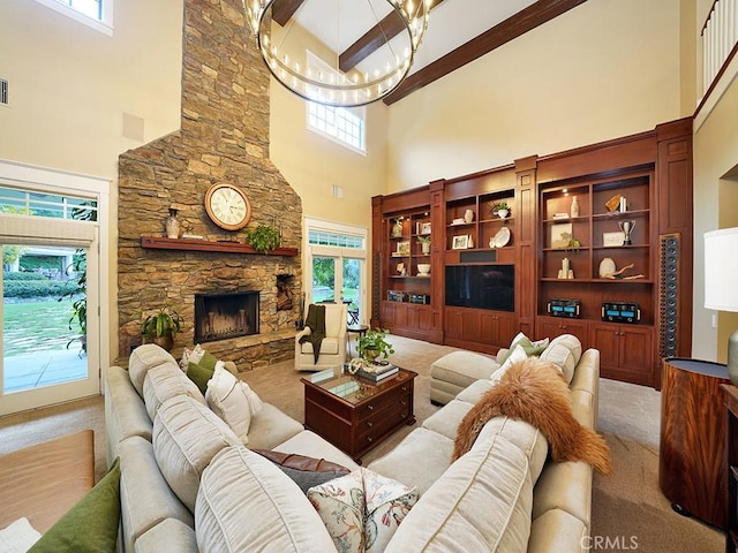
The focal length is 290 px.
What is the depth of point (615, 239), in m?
4.105
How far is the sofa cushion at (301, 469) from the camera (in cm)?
113.4
